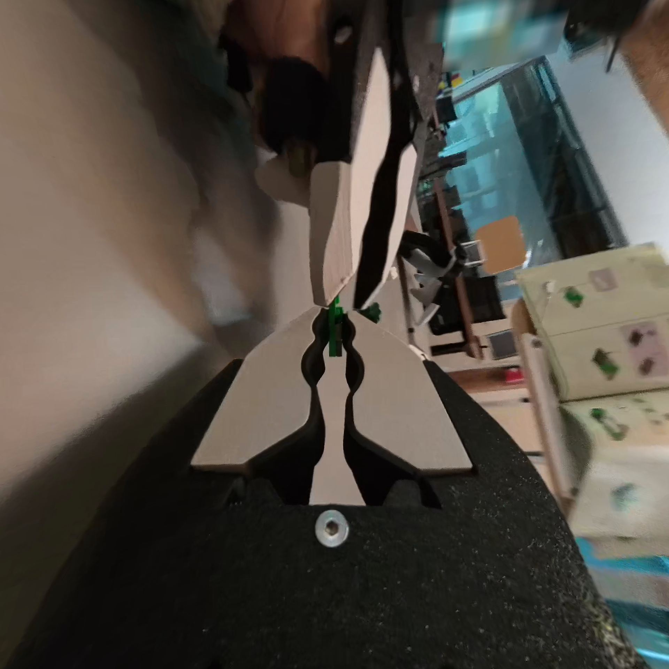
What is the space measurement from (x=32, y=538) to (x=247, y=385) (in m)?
0.060

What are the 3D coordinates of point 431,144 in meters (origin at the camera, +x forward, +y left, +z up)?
(4.624, -1.599, 3.126)

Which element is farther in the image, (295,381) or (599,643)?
(295,381)

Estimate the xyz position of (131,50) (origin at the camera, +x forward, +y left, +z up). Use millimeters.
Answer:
(116, 84, 117)

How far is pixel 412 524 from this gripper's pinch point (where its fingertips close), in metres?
0.104

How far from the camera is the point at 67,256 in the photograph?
0.277 ft

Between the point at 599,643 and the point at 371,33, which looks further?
the point at 371,33

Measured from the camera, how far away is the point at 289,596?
0.042 m

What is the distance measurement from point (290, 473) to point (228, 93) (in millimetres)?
212

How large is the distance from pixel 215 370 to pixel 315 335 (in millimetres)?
50

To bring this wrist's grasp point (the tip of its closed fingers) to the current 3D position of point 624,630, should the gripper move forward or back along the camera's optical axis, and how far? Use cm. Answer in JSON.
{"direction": "forward", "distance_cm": 290.0}

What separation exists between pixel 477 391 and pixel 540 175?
11.662 ft

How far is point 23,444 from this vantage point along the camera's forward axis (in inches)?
2.72

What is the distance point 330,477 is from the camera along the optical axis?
183 millimetres

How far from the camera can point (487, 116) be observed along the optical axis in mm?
4524

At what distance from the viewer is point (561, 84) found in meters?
3.881

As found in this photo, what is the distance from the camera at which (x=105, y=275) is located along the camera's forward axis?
3.64 inches

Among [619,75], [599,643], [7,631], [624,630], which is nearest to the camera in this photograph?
[599,643]

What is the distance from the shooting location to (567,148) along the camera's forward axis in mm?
3790

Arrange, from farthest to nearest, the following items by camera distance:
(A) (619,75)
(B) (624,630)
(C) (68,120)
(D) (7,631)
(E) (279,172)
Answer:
(A) (619,75) → (B) (624,630) → (E) (279,172) → (C) (68,120) → (D) (7,631)

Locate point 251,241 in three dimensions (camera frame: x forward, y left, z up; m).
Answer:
(0.161, 0.047, 0.053)

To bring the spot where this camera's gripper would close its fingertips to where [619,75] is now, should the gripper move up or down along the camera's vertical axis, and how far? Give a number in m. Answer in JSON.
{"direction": "up", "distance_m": 3.246}

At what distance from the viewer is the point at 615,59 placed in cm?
363.1

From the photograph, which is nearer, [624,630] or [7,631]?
[7,631]

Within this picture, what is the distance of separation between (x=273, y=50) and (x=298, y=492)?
8.18 inches

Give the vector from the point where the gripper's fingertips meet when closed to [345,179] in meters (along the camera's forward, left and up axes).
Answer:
(-0.042, -0.004, 0.046)

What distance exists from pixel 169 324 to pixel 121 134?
7.4cm
